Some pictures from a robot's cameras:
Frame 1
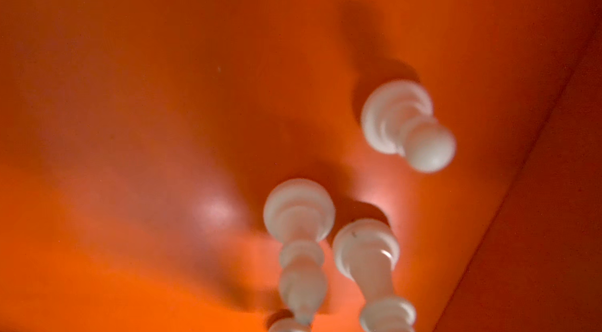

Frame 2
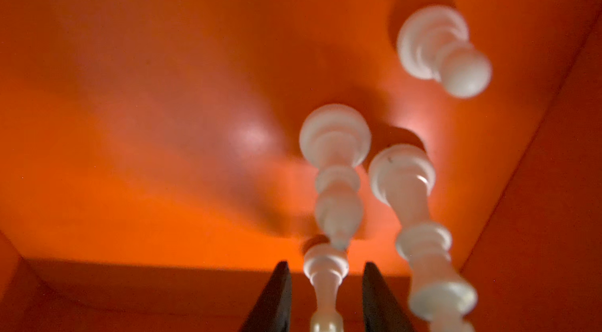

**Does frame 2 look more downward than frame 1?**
Yes

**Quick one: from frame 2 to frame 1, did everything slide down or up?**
Down

